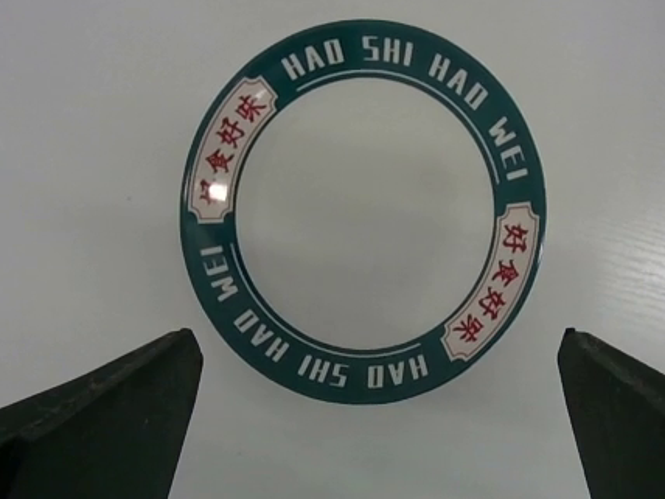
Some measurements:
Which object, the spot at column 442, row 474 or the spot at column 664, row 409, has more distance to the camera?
the spot at column 442, row 474

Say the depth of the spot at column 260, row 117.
314 mm

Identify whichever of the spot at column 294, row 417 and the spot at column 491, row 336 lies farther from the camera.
the spot at column 294, row 417

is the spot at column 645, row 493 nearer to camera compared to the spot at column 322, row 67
yes

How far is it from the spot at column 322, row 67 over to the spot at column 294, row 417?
177 mm

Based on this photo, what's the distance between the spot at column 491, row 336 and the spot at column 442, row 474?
77 mm

